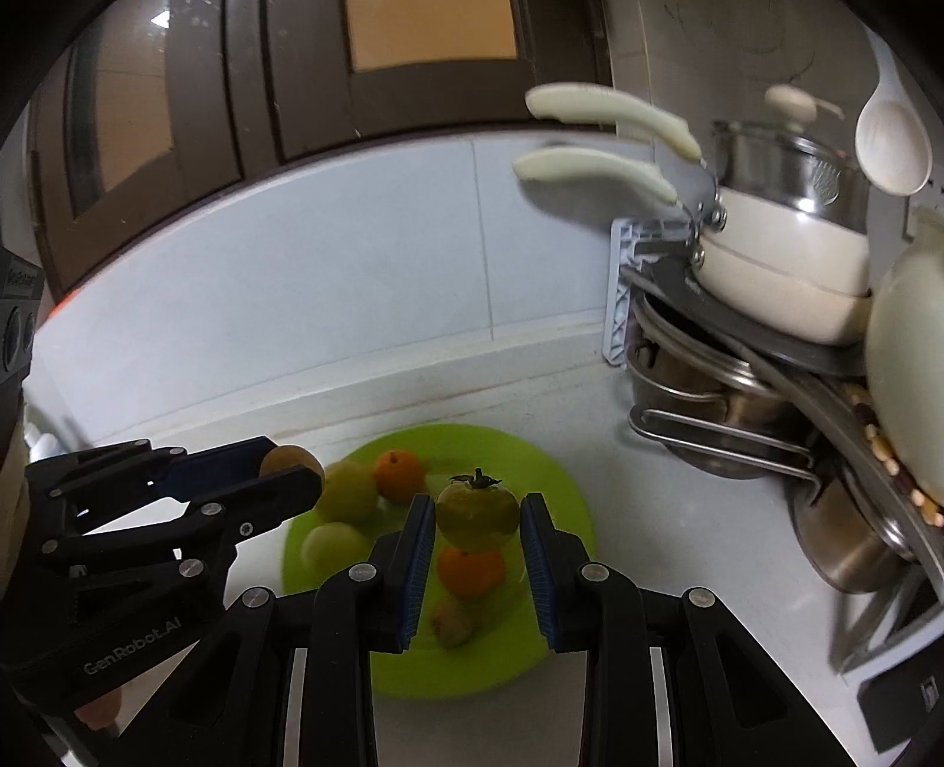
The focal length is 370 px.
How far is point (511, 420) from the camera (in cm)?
34.4
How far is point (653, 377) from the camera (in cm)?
22.1
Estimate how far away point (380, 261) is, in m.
0.292
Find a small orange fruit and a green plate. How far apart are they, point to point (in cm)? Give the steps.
Small orange fruit: pixel (398, 472), depth ≈ 25.8 cm
Green plate: pixel (506, 643), depth ≈ 17.8 cm
Offset in the image plane ≈ 11.5 cm
Depth offset = 25.8 − 17.8 = 8.0 cm
Total distance = √(offset in the image plane² + depth offset²) = √(11.5² + 8.0²) = 14.0 cm
